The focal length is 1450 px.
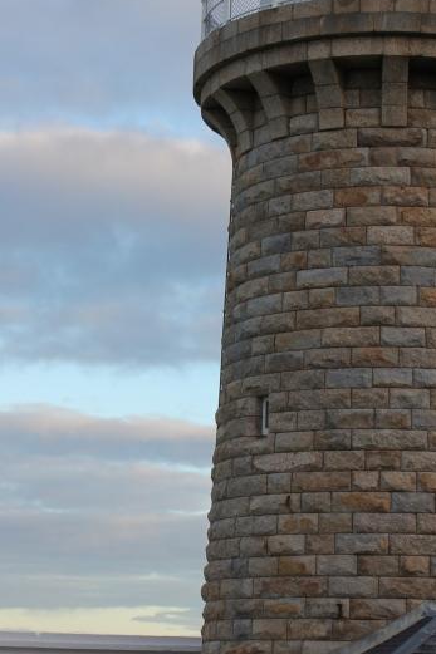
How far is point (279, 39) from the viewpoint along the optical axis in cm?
1772

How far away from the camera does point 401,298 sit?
17285 millimetres

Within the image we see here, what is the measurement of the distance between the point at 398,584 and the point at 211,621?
275 cm

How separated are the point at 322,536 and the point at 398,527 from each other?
89 cm

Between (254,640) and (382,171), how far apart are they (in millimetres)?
5830

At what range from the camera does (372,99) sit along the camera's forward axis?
1781 cm

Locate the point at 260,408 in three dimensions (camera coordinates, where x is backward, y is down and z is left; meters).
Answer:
(-17.91, 1.01, -0.53)

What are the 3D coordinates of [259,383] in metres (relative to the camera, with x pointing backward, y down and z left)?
(-17.88, 0.69, -0.51)

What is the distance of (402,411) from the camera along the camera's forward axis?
55.7ft

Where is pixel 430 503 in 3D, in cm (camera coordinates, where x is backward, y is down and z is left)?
(-1679, 205, -246)

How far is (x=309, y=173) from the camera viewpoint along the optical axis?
1793 centimetres

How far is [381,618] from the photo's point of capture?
1652cm

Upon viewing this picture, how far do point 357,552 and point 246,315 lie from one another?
134 inches

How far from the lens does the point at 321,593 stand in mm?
16777

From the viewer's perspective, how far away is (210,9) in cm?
1940

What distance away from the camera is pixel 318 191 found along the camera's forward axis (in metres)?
17.8

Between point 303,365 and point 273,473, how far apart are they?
1342 mm

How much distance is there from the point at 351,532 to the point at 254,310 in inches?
123
